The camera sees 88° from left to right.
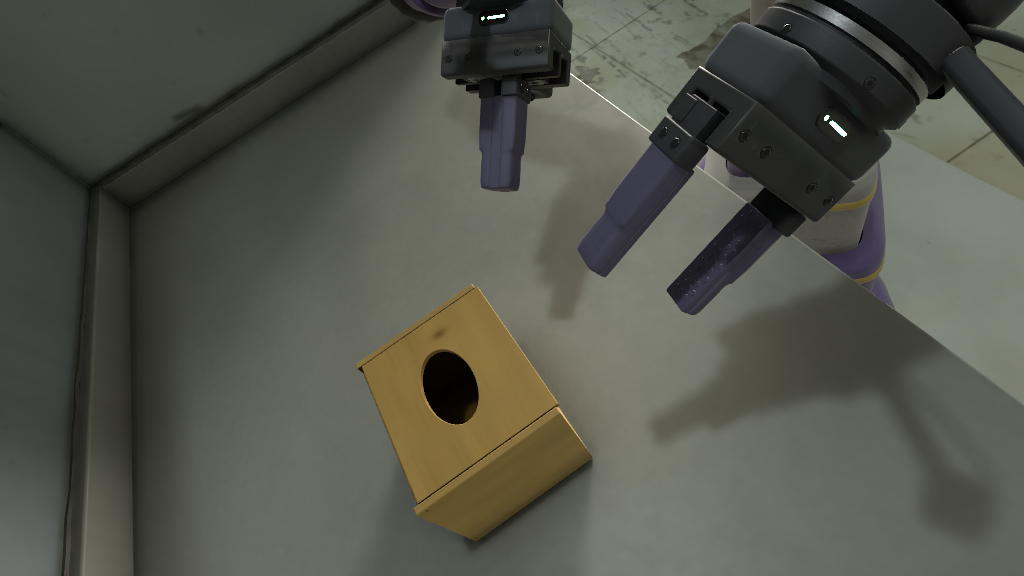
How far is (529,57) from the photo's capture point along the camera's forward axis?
29.6 cm

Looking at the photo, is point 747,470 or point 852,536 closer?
point 852,536

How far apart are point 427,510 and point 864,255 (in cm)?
69.0

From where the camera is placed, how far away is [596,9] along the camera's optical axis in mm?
2187

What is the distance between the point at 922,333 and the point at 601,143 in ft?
1.041

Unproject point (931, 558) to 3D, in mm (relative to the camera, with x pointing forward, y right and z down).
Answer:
(287, 226, 145)

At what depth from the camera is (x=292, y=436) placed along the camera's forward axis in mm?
474

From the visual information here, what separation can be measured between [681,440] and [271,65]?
76.2 cm

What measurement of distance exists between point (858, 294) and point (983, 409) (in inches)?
3.81

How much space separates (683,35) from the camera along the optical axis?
1912 millimetres

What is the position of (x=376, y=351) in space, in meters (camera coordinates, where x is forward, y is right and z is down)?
(0.377, -0.095, 0.045)

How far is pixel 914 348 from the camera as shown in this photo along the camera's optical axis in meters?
0.346

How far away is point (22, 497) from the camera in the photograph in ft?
1.389

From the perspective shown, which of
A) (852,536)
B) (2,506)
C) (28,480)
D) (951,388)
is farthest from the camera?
(28,480)

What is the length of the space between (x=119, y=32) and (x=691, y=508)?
0.841 meters

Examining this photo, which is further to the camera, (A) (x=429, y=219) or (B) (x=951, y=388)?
(A) (x=429, y=219)

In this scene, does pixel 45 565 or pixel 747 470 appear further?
pixel 45 565

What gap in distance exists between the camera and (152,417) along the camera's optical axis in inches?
21.50

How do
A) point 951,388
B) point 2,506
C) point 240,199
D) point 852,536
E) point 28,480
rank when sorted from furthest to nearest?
1. point 240,199
2. point 28,480
3. point 2,506
4. point 951,388
5. point 852,536

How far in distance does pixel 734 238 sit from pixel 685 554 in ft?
0.670

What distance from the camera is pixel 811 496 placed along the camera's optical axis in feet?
1.052

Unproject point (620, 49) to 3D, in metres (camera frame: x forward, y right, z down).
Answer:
(1.990, 0.404, -0.888)

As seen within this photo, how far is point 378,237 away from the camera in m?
0.580
